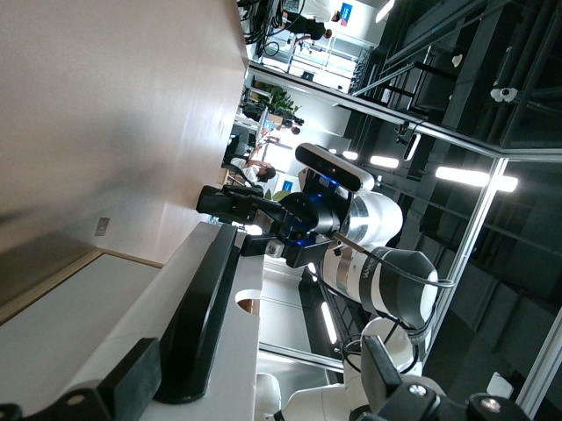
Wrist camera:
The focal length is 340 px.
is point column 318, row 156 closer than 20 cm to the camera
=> no
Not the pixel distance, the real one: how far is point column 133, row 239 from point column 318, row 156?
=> 337 mm
